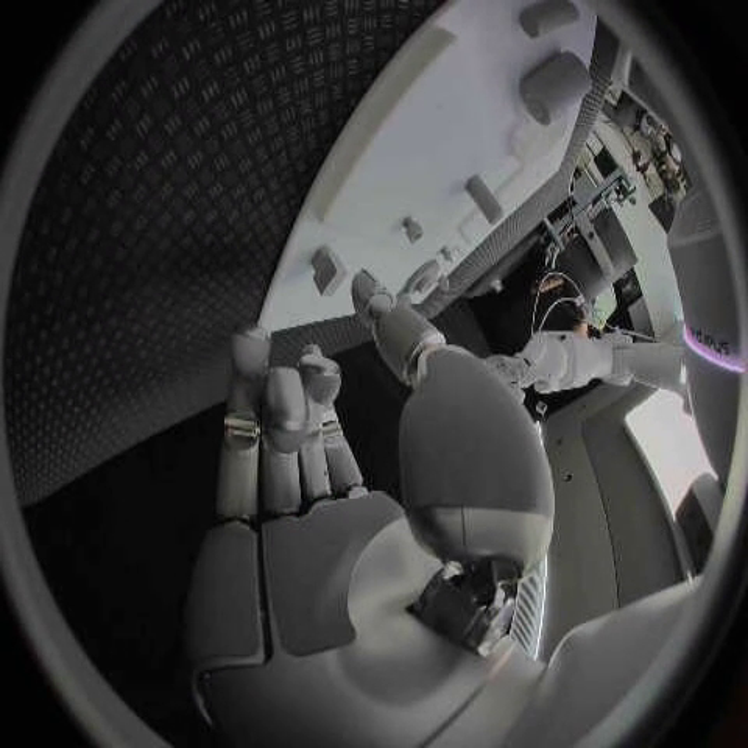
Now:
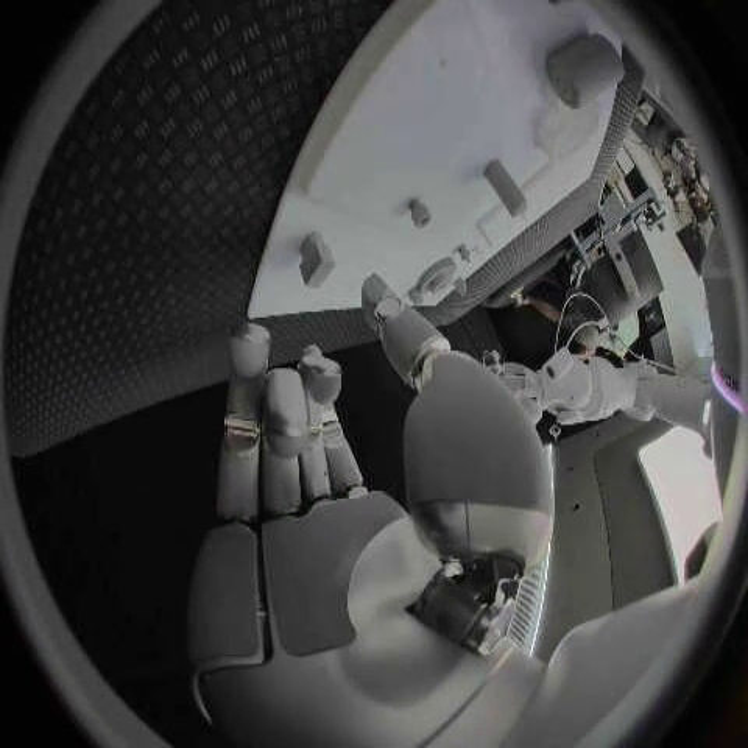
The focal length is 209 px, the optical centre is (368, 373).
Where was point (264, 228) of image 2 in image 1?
[278, 250]
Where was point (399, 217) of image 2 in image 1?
[395, 234]
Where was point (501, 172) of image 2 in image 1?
[479, 184]
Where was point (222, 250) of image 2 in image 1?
[239, 271]
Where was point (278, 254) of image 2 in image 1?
[290, 272]
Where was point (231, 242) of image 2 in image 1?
[248, 264]
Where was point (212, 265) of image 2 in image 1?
[229, 286]
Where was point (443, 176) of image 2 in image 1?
[431, 195]
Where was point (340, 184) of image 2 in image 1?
[350, 211]
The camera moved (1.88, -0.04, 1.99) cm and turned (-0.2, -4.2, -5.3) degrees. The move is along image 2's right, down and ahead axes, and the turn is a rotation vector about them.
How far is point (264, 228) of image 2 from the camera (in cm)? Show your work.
Match in image 1: (278, 250)
Lens distortion: too large to triangulate
Estimated depth ≈ 10.6 cm
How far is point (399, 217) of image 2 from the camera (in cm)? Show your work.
Match in image 1: (395, 234)
Lens distortion: too large to triangulate
Estimated depth ≈ 13.2 cm
